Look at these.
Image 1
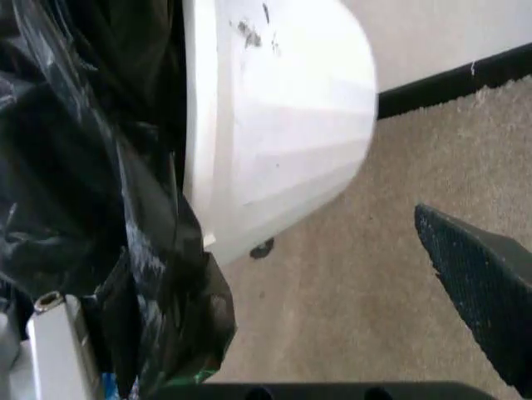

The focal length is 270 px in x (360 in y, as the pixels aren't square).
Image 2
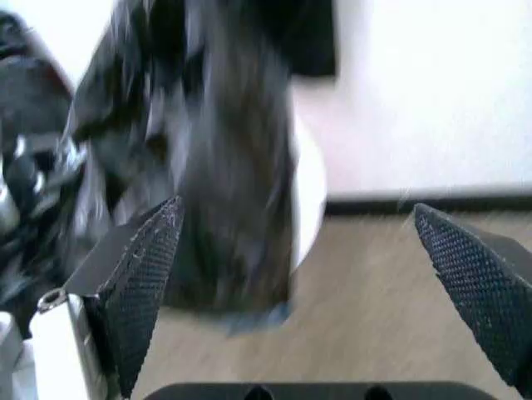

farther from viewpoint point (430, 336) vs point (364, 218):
point (364, 218)
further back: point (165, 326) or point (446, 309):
point (165, 326)
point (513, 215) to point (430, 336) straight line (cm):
26.0
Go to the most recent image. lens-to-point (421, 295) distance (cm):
51.9
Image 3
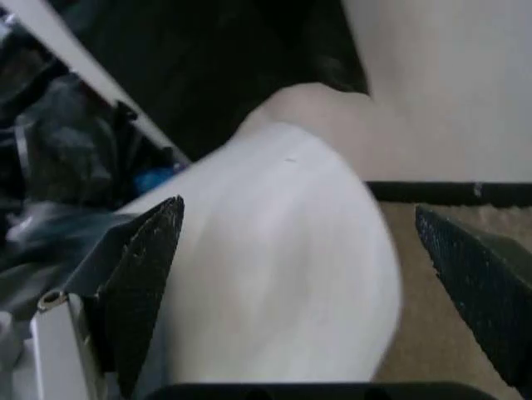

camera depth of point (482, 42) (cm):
27.4
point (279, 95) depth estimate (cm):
46.2
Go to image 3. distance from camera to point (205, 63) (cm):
36.9
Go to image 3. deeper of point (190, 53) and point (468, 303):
point (190, 53)
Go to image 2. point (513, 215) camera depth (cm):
52.8
